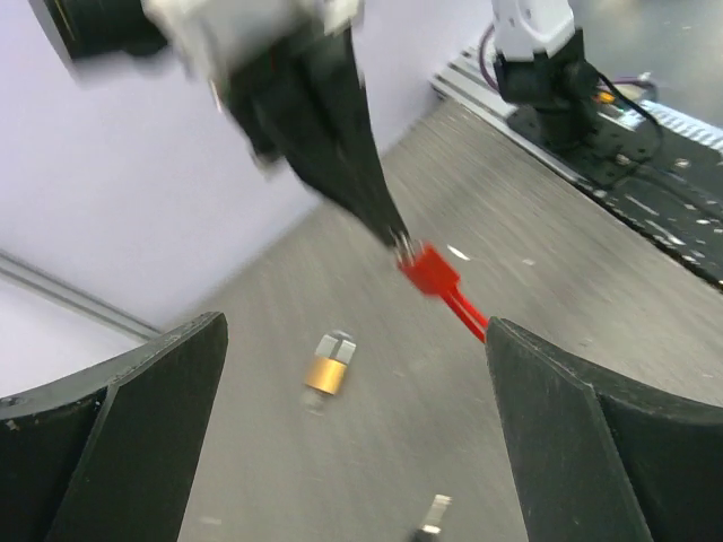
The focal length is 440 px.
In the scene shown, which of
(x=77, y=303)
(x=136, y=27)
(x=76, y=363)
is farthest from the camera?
(x=77, y=303)

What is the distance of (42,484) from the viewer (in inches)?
2.51

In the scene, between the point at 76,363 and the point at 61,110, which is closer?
the point at 61,110

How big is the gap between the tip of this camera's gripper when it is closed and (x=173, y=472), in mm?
69

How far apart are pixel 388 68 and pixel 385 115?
0.265ft

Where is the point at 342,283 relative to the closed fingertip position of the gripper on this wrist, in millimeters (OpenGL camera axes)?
(-25, 1, -500)

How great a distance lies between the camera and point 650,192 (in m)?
0.461

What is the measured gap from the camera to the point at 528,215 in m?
0.532

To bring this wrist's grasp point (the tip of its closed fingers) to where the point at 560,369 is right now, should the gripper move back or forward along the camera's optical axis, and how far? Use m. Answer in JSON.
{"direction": "back", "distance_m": 0.054}

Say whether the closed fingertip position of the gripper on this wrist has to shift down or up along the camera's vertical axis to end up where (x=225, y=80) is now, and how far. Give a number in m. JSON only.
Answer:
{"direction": "up", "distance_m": 0.102}

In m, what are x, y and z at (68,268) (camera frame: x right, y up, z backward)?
(-0.502, 0.008, -0.751)

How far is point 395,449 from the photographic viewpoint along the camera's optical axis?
18.76 inches

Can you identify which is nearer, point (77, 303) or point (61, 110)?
point (61, 110)

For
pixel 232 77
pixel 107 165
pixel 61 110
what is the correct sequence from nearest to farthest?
pixel 232 77 < pixel 61 110 < pixel 107 165

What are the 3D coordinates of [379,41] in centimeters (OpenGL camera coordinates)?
(2.8, 37.3, -70.8)

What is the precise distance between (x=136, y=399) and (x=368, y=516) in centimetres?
43.5

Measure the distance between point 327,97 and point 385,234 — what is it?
0.282 ft

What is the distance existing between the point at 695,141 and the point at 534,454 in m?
0.500

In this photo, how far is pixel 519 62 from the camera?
17.64 inches

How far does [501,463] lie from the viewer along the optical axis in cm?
41.2

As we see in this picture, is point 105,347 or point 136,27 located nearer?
point 136,27

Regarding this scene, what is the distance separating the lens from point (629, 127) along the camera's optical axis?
509mm

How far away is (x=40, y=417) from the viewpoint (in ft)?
0.206

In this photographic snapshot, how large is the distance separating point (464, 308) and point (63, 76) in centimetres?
62.7

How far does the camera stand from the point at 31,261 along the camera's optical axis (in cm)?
72.0

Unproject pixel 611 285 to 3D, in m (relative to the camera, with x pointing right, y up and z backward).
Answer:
(0.248, -0.012, -0.437)

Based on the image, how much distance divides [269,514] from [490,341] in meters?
0.486
